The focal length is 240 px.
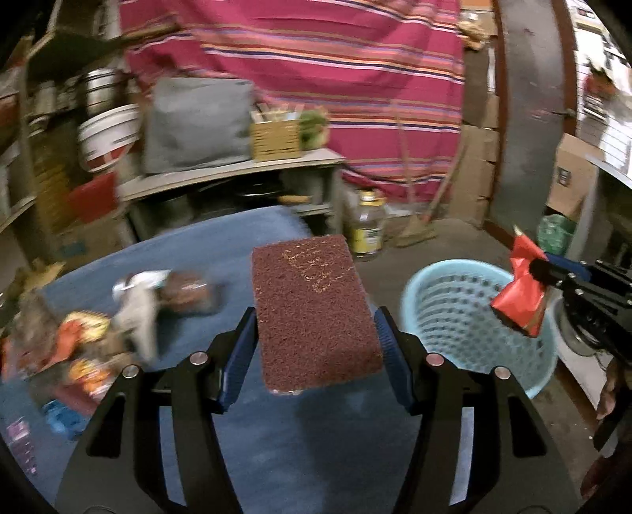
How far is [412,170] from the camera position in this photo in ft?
4.384

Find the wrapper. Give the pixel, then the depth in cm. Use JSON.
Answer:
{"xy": [521, 301], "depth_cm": 14.0}

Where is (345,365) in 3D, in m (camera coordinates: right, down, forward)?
(0.013, 0.049, 0.096)

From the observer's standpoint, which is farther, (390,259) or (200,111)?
(390,259)

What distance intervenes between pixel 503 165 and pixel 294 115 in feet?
4.393

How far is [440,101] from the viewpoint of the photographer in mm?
1130

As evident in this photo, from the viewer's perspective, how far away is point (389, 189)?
1.356 m

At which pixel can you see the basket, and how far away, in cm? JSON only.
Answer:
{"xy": [466, 316], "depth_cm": 38.4}

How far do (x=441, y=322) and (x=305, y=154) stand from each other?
2.308 feet

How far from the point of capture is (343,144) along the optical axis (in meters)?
1.176

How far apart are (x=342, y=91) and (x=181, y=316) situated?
1.179 meters

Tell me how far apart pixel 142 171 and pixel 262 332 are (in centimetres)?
108.5

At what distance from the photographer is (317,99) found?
100.6cm

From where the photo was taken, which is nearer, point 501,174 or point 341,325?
point 341,325

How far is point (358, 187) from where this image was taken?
1310 mm

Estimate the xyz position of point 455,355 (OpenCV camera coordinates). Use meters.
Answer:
(0.292, 0.217, 0.419)

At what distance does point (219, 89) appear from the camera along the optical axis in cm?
63.8

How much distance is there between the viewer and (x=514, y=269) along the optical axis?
158mm

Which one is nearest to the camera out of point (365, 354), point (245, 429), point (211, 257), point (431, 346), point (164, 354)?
point (365, 354)
